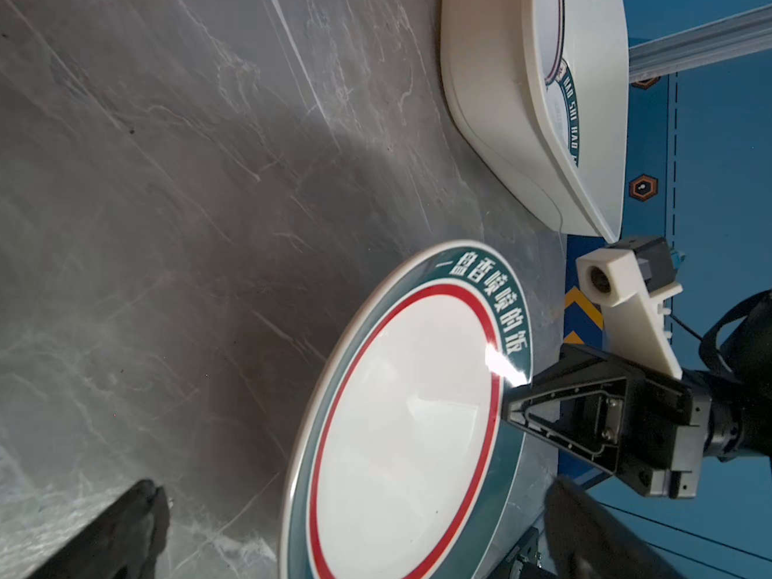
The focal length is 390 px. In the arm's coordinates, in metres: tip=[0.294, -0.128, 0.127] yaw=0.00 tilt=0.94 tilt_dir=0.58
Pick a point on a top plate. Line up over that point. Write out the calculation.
Top plate: at (405, 458)
Spot straight below the gripper: (149, 403)
Error right in the image ≈ 0.114 m
Error up in the image ≈ -0.045 m
Image right, in the arm's axes = (cos(yaw), sin(yaw)) = (cos(0.00), sin(0.00)) = (1.000, 0.000)
Image up, in the arm's axes = (-sin(yaw), cos(yaw)) = (0.000, 1.000)
Move = error right × image right + error up × image up = 0.114 × (1.000, 0.000) + (-0.045) × (0.000, 1.000) = (0.114, -0.045) m
Goal = tip + move = (0.294, -0.128) + (0.114, -0.045) = (0.408, -0.173) m
Length of the move = √(0.114² + (-0.045)²) = 0.123 m
Lined up before the move (within 0.02 m)? 0.123 ≥ 0.02, so no
